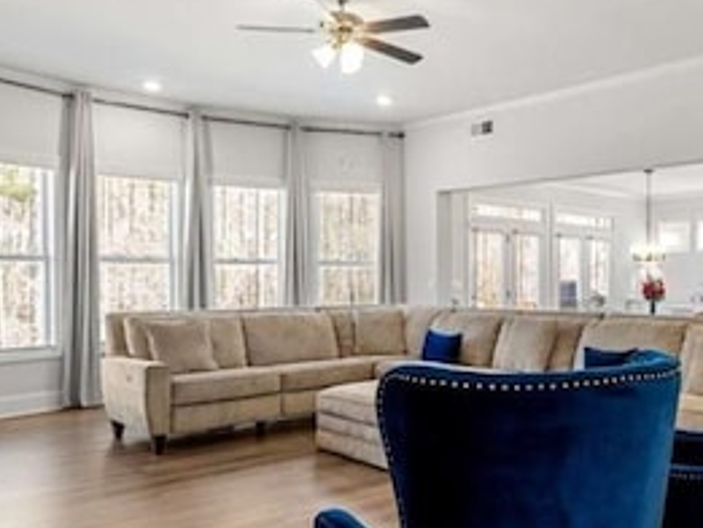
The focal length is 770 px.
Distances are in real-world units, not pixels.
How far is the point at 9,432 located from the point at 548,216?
24.4 ft

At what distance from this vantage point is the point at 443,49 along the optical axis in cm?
594

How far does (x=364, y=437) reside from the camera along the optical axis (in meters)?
4.96

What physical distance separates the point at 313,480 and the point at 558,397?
3503 millimetres

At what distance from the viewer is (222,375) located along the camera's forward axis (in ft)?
19.9

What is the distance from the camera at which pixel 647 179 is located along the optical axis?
11.1 meters

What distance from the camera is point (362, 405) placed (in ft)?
16.5

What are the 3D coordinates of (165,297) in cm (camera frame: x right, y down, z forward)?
(-176, 36, 839)

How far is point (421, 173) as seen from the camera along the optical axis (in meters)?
8.76

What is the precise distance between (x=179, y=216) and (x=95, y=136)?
102cm

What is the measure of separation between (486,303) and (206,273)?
3907mm

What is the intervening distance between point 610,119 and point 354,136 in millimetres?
3299

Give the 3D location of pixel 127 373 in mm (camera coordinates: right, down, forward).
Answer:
(-1531, 805, 6038)

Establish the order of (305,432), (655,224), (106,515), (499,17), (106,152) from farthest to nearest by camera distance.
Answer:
(655,224) → (106,152) → (305,432) → (499,17) → (106,515)

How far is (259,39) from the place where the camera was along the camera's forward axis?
6.01 metres

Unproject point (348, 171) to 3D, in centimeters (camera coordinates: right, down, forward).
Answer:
(4, -103, 897)

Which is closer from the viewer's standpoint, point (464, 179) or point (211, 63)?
point (211, 63)

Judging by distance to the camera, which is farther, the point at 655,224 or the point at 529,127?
the point at 655,224

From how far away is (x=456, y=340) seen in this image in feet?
20.2

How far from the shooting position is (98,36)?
626 cm

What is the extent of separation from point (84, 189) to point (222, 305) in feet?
5.52

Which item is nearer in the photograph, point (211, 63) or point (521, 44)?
point (521, 44)

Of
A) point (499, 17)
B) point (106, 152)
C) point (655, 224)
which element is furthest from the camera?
point (655, 224)
